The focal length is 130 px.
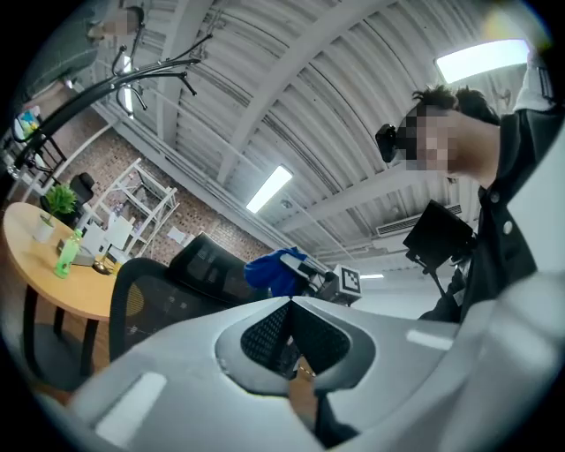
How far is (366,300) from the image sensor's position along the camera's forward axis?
11.372 feet

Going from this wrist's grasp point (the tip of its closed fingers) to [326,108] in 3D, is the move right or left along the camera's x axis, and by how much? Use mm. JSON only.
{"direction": "right", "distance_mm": 452}

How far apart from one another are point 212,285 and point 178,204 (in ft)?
9.134

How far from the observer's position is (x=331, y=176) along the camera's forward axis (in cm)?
188.1

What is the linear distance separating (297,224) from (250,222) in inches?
45.00

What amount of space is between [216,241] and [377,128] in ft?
10.532

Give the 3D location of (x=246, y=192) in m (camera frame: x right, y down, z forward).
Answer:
(-0.855, -0.778, 2.826)

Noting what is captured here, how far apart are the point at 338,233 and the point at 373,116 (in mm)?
2246

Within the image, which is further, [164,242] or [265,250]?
[265,250]

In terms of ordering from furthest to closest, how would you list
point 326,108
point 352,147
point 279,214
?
point 279,214 → point 352,147 → point 326,108

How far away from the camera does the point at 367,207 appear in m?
2.031

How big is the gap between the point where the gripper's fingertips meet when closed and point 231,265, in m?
0.386

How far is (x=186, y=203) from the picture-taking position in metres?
2.386

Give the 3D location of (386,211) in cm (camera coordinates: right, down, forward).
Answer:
(168.8, -28.1, 192.3)

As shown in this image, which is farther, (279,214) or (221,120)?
(279,214)

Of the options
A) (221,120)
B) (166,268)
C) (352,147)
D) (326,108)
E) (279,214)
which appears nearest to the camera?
(166,268)

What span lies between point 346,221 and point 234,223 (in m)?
2.405

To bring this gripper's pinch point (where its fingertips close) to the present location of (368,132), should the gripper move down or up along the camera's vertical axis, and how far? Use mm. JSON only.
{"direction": "up", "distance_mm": 1158}

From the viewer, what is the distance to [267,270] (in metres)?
0.263

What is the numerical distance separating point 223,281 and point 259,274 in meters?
0.209

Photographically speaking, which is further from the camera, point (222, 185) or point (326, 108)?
point (222, 185)

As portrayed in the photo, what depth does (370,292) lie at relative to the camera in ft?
11.487

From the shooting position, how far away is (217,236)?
2639 millimetres

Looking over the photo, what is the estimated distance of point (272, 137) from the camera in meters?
1.709

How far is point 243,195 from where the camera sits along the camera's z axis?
9.628 feet

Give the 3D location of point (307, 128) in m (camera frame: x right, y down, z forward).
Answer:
(0.281, -1.270, 1.455)

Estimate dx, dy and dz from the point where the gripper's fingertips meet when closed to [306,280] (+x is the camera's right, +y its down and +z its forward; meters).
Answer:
(0.035, 0.052, 0.148)
